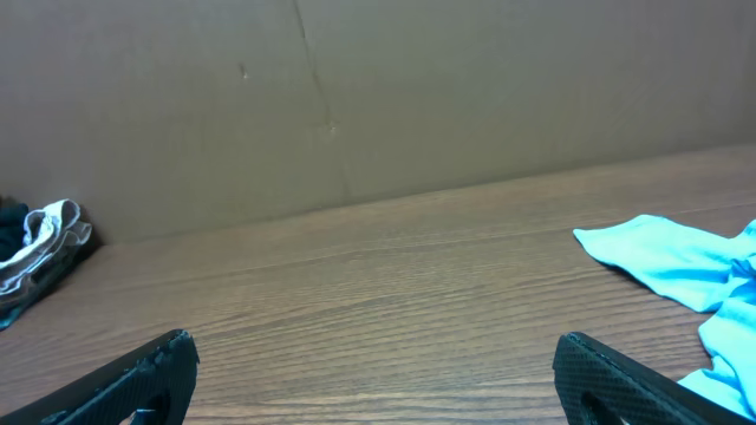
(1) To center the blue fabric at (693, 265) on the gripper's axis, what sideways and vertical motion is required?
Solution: Right by 28.1 centimeters; down by 11.1 centimeters.
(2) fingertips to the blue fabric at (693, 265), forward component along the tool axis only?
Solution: Approximately 21.5 centimeters.
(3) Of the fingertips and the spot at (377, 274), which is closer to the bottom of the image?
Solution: The fingertips.
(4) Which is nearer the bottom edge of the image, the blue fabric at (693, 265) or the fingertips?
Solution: The fingertips.
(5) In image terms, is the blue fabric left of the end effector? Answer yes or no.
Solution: no
